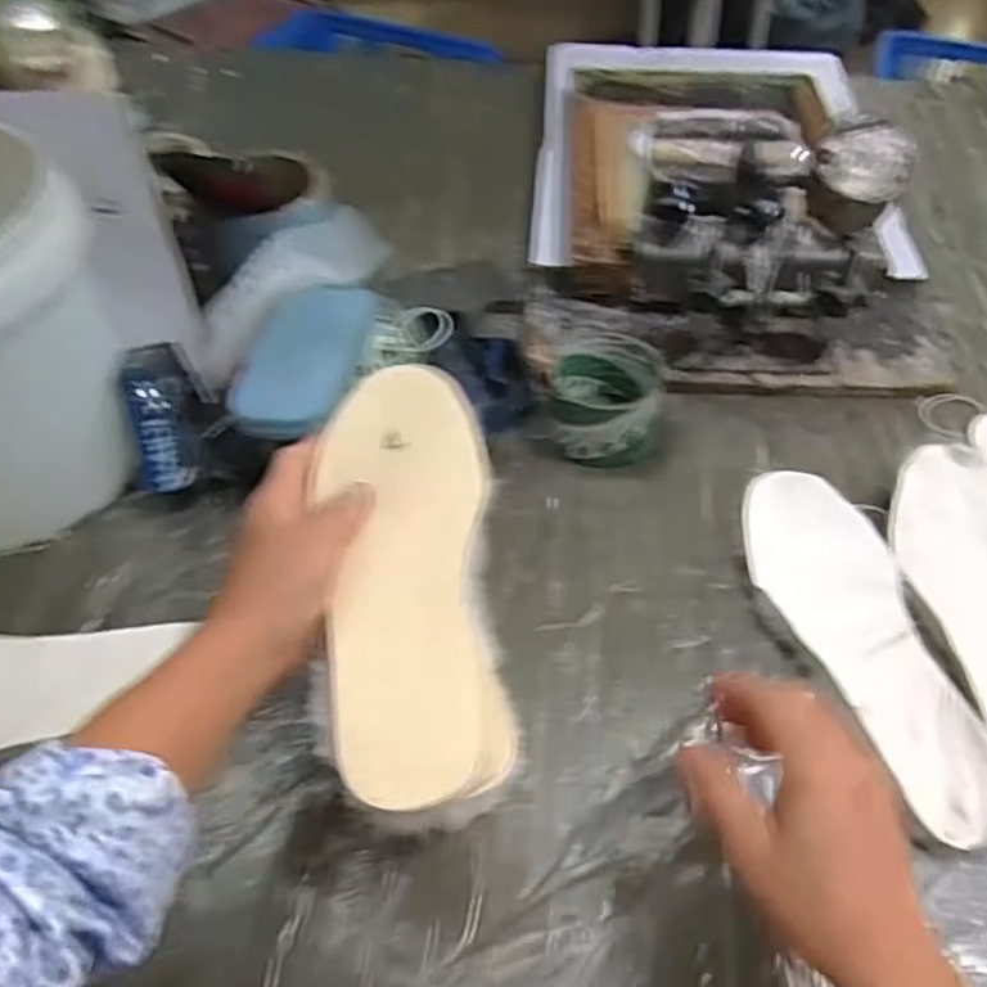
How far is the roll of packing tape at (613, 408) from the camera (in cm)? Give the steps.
Opposite edges: (606, 332), (606, 468)
Real size ≈ 10.0 cm
Size in the image = 468 − 332 = 136 px
Focal length ≈ 810 px
Depth = focal length × real size / size in the image = 810 × 10.0 / 136 = 59.6 cm
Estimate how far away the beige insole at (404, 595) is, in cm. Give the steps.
Opposite edges: (404, 363), (430, 815)
Real size ≈ 23.2 cm
Size in the image = √((430 − 404)² + (815 − 363)²) = 453 px
Depth = focal length × real size / size in the image = 810 × 23.2 / 453 = 41.5 cm
